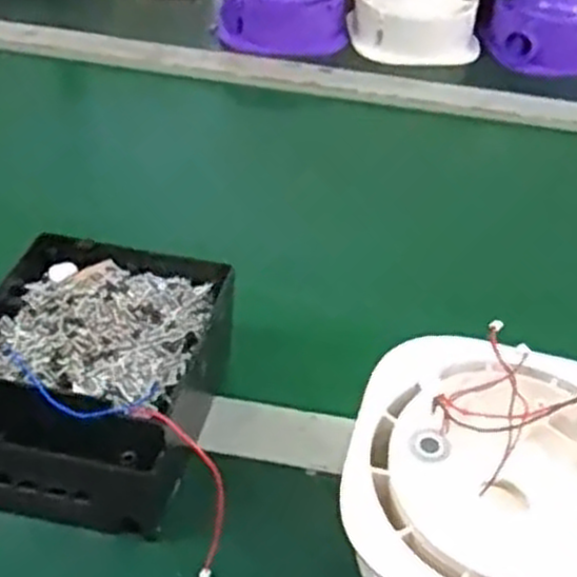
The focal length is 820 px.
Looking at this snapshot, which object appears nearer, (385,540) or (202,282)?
(385,540)

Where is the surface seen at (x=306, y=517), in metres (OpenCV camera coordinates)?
(0.010, 0.119, 0.436)

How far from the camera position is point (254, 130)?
1042mm

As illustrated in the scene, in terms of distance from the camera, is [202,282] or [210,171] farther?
[210,171]

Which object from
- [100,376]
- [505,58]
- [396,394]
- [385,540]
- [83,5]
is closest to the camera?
[385,540]

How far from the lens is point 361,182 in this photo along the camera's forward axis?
3.642ft

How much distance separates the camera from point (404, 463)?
354mm

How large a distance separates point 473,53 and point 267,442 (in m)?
0.555

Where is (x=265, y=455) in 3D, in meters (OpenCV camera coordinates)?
(-0.012, 0.093, 0.466)

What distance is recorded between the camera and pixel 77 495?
0.427 meters

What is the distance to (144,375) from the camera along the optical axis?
16.77 inches

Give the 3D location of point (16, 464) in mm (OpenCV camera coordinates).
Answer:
(-135, 87, 421)

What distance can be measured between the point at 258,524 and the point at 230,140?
688 millimetres

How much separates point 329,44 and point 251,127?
0.665ft

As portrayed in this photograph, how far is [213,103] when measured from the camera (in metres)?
1.004

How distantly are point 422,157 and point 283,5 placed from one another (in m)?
0.345

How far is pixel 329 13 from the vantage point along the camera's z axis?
0.845m

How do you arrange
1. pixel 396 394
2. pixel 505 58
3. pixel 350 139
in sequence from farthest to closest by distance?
pixel 350 139 > pixel 505 58 > pixel 396 394

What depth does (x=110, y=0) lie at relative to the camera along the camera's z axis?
0.958 metres

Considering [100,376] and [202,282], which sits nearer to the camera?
[100,376]

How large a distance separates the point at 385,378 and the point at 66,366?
16.2 centimetres

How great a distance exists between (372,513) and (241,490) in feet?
0.431

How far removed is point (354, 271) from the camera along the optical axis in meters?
1.165
